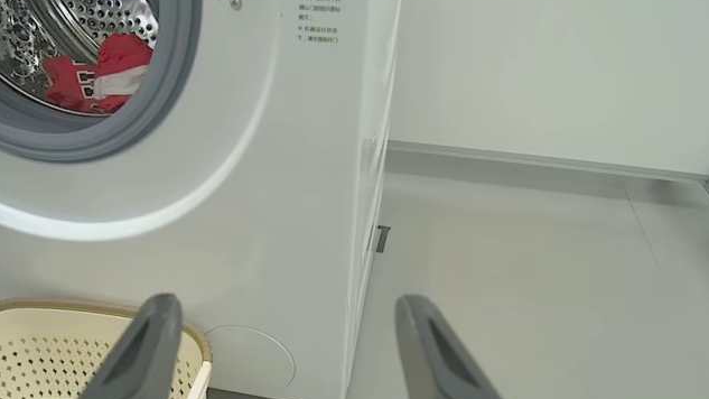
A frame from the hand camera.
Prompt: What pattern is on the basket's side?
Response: Rows of small holes

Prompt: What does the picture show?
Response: A gripper faces an open white front-loading washing machine with red and white clothing inside and a cream basket below it.

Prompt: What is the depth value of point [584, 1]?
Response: ~90.0cm

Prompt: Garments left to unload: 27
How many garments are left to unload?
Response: 27 garments

